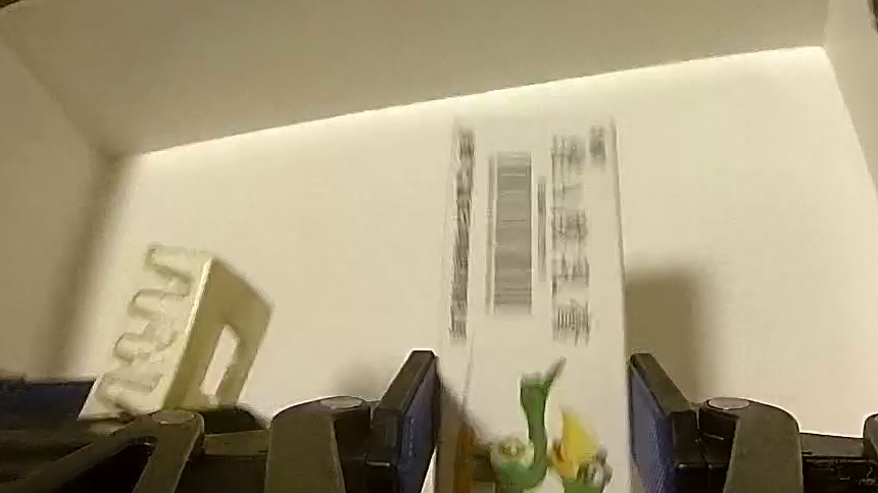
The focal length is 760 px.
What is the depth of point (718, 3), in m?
0.274
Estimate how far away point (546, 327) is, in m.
0.137
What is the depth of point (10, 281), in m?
0.254
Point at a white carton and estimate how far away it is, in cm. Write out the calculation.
Location: (536, 424)
Opposite edges: (441, 353), (625, 348)
Size in pixels = sqrt((625 - 441)**2 + (353 - 348)**2) = 184 px
Actual size ~ 3.3 cm
Distance = focal length * actual size / size in pixels = 760 * 3.3 / 184 = 13.6 cm
